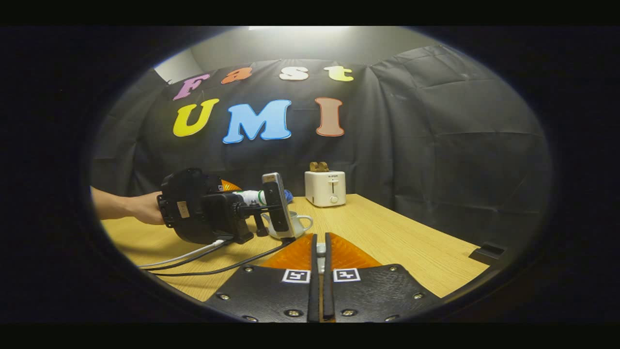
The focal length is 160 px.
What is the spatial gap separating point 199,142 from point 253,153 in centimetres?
35.4

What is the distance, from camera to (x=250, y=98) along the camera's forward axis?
27.58 inches

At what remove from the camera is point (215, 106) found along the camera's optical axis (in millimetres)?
688

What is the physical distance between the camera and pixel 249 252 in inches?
10.87

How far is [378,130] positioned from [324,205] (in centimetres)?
55.1

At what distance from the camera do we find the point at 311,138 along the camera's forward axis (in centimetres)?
75.7

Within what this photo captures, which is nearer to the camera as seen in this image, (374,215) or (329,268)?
(329,268)

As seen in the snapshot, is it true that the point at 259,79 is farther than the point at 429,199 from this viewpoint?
Yes

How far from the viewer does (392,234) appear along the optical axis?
313 mm

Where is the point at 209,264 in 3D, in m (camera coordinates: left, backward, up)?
(0.171, -0.216, -0.151)

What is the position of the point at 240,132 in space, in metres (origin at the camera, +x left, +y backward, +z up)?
(0.330, -0.722, 0.333)

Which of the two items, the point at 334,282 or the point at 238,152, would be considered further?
the point at 238,152

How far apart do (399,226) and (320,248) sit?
0.34 metres

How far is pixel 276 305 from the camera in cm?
4.9

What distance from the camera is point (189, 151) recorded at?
71.6cm

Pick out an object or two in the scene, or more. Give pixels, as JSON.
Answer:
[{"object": "dark flat block", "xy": [487, 251]}, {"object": "lid", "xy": [319, 249]}]

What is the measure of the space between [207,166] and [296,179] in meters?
0.50

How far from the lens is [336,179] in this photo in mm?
572
